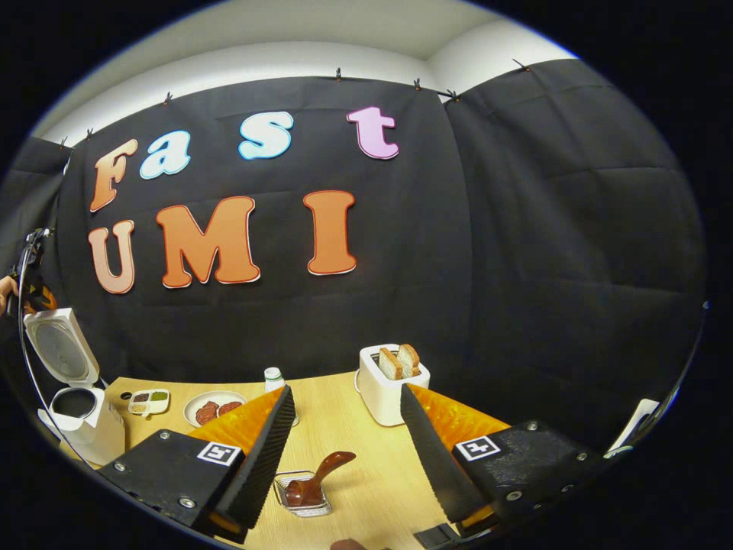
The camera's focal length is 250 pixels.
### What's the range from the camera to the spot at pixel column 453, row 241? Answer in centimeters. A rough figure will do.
About 73cm.

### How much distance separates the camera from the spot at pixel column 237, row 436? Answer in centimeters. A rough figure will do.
About 7cm.

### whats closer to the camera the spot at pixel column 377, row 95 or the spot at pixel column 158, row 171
The spot at pixel column 158, row 171.

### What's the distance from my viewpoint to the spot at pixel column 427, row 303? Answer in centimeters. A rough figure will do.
About 73cm.

